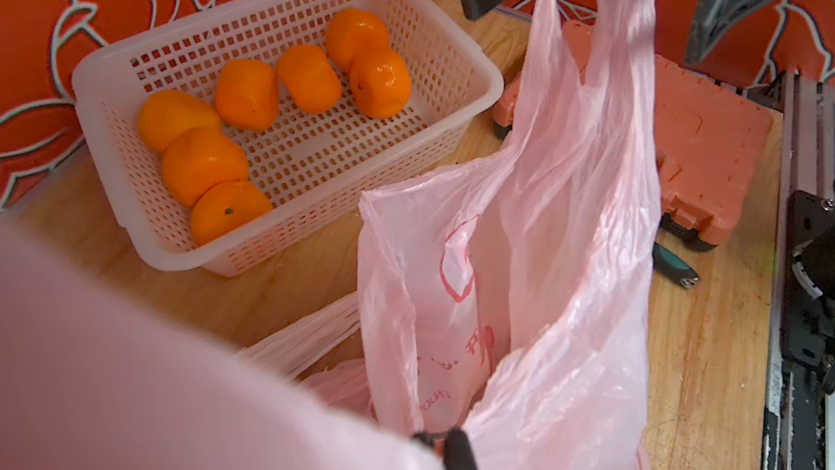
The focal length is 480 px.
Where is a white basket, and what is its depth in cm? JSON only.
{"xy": [319, 159], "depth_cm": 53.4}
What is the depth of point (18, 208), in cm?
49.2
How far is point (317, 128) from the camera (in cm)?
55.9
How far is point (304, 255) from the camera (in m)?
0.47
